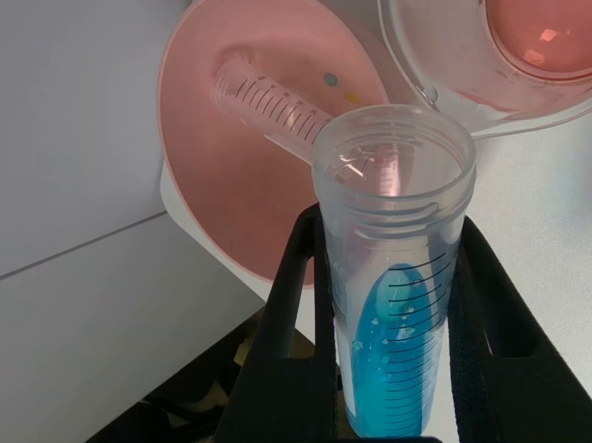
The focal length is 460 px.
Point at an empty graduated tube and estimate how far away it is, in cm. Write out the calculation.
Location: (270, 111)
Endpoints: (256, 129), (283, 86)
Apparent size = √((283 - 256)² + (129 - 86)²) = 51 px
Physical size ≈ 2.7 cm
Distance from the camera = focal length · physical size / apparent size = 460 · 2.7 / 51 = 24.4 cm
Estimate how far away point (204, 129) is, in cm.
27.3
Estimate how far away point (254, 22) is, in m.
0.23
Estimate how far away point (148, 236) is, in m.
0.44
